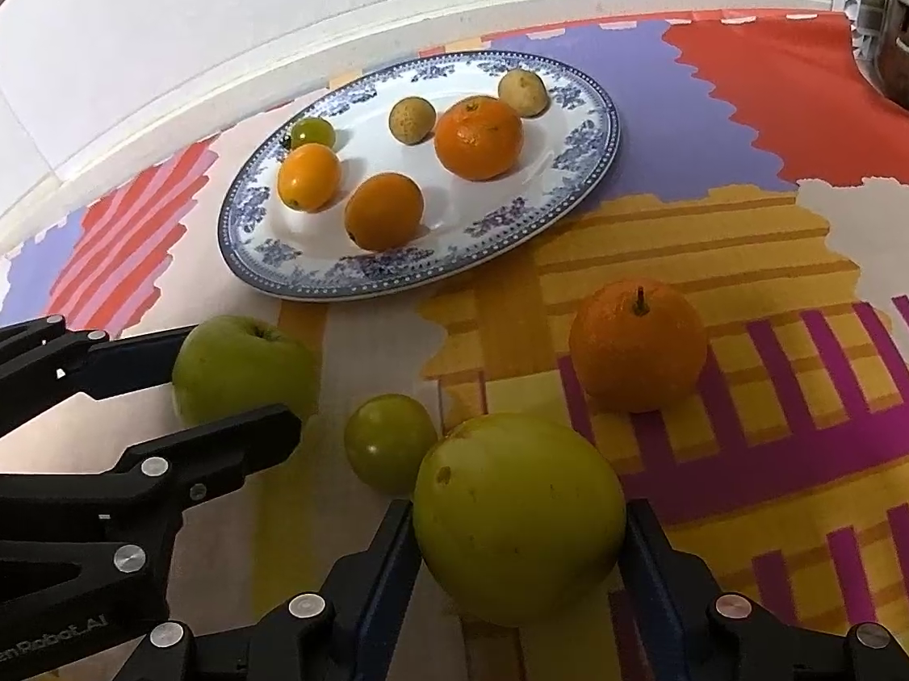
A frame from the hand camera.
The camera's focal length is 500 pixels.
The width of the orange @ x=639, y=341 is 41 millimetres.
The green fruit @ x=518, y=508 is roughly 44 millimetres across.
For the orange @ x=639, y=341 versus the green fruit @ x=518, y=508, the deeper object is the orange.
The 3D distance between the plate @ x=285, y=253 and the orange @ x=639, y=341 comes to 167 millimetres.
